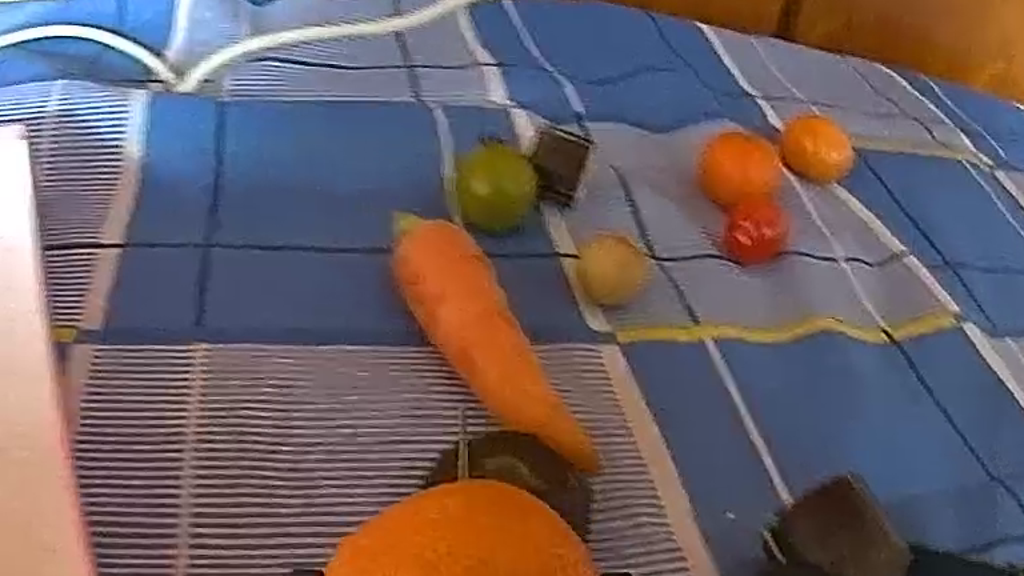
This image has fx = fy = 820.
To shift a digital zoom from framing the red fruit near (756,234) to framing the green fruit near (498,184), which horizontal direction must the view pan in the image, left or right?
(a) left
(b) right
=> a
Between the claim that the carrot is further left than the red fruit near (756,234) and the claim that the red fruit near (756,234) is further left than the carrot, which is correct, the first claim or the second claim?
(a) the first claim
(b) the second claim
=> a
